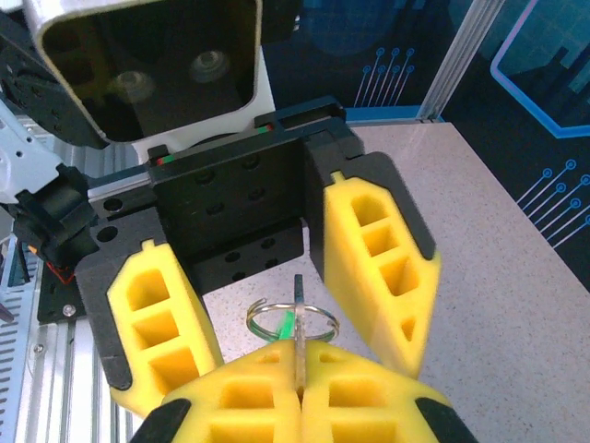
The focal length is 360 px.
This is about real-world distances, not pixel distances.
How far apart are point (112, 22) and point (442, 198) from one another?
2.302ft

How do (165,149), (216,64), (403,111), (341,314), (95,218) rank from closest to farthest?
(216,64)
(165,149)
(95,218)
(341,314)
(403,111)

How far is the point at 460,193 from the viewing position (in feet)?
2.34

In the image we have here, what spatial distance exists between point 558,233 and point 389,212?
0.70m

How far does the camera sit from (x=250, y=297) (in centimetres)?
50.2

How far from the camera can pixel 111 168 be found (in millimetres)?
604

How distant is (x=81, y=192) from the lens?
401mm

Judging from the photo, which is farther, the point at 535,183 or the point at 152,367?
the point at 535,183

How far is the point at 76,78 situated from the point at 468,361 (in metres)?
0.56

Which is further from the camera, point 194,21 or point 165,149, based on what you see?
point 165,149

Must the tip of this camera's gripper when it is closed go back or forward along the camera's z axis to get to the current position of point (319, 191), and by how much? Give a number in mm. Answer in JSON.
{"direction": "forward", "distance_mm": 34}

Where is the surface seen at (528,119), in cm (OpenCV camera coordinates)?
(44.4, -20.2, 68.3)

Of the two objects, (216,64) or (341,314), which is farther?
(341,314)

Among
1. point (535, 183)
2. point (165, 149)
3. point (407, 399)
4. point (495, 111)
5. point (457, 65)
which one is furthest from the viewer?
point (457, 65)

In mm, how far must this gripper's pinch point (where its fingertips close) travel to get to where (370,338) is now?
37

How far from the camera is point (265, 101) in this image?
139mm

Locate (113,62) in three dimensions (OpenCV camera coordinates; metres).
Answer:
(-0.038, -0.034, 0.075)

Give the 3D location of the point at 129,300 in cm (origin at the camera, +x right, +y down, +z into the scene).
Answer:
(-4.7, 2.1, 10.1)

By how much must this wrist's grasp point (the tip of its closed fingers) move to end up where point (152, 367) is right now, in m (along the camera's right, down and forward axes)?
(-0.039, 0.003, 0.001)

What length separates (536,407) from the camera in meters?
0.48

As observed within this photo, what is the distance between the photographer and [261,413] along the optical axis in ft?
0.19

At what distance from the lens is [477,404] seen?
0.47 m

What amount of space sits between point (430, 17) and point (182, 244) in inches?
30.96

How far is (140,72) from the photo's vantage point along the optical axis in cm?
8.1

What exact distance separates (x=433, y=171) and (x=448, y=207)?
0.318 feet

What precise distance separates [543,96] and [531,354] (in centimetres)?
45.7

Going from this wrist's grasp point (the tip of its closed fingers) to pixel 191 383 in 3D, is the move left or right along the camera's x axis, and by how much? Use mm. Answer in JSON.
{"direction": "left", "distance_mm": 22}
